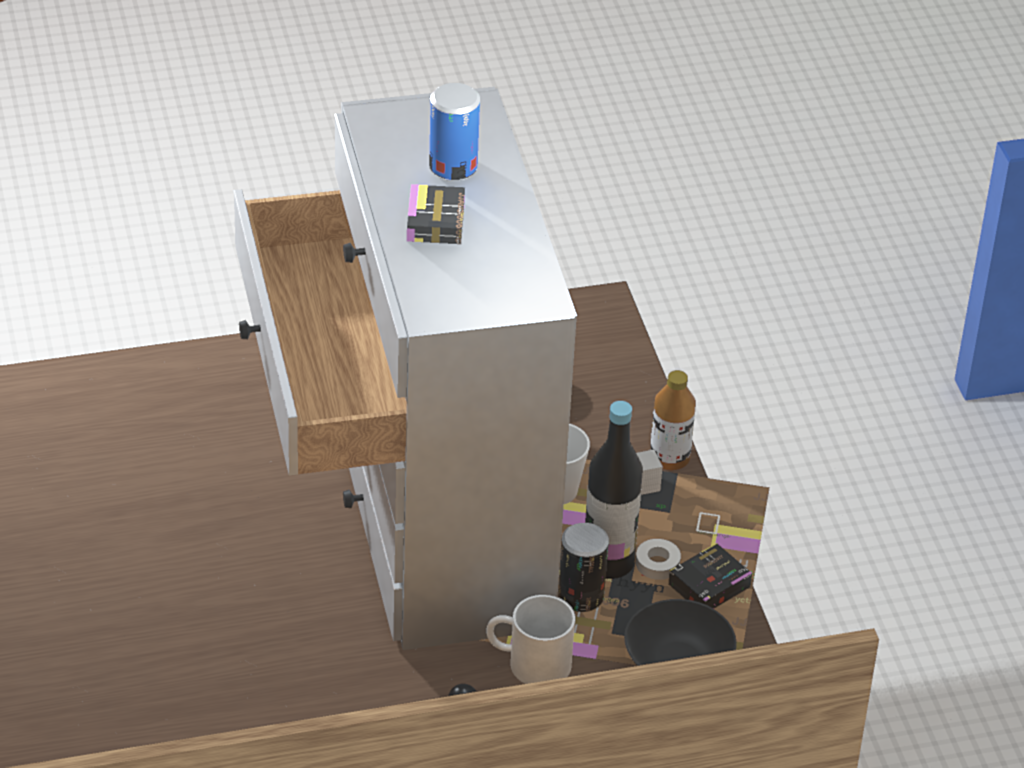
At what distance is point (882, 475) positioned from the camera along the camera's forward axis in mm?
5599

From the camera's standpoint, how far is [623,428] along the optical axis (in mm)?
4356

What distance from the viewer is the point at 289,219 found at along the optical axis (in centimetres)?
445.8

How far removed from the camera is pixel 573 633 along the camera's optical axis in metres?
4.340

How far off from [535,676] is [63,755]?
0.654 meters

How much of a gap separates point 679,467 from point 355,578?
1.749 ft

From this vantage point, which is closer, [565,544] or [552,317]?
[552,317]

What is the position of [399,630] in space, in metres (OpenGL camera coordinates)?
(-0.157, -0.345, -4.395)

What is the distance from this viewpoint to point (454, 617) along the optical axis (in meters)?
4.385

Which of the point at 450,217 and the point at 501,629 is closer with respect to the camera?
the point at 450,217

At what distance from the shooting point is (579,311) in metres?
4.952

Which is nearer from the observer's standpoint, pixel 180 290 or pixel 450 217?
pixel 450 217

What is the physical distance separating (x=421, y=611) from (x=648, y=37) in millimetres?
2446

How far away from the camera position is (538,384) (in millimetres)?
4115

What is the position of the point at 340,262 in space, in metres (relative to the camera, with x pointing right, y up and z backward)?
(-0.244, 0.173, -4.465)

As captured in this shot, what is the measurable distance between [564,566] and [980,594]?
1214mm

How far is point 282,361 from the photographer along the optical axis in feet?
13.625

